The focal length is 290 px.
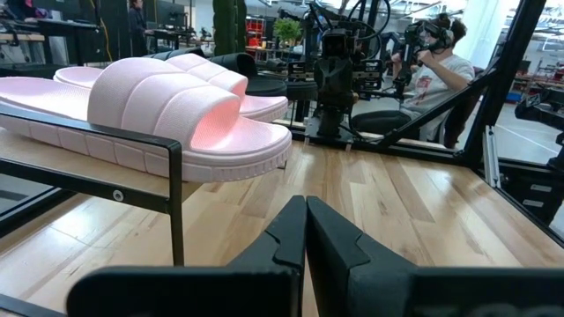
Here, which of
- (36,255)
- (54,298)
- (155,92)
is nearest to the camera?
(155,92)

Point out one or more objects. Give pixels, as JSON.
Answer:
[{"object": "person", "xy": [441, 61]}]

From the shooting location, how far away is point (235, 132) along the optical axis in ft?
0.696

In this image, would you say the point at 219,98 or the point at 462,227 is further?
the point at 462,227

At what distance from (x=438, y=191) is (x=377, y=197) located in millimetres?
152

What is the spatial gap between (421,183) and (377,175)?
9.1cm

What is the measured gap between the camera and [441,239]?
0.415 meters

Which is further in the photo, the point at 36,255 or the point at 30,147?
the point at 36,255

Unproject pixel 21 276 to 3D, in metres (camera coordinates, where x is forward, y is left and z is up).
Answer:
(0.271, 0.251, -0.111)

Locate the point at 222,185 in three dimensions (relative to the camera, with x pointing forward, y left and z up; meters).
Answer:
(0.487, 0.105, -0.041)

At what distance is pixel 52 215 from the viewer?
35.9 cm

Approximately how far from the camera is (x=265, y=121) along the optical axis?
29.0 centimetres

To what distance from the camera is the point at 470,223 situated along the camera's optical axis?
1.533 feet

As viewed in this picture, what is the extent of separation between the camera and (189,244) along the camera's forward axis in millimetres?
343

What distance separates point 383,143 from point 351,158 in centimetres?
12.2

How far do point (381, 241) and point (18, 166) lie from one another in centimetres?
38.9

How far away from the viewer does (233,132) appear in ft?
0.695

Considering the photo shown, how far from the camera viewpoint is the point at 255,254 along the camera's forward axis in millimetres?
62
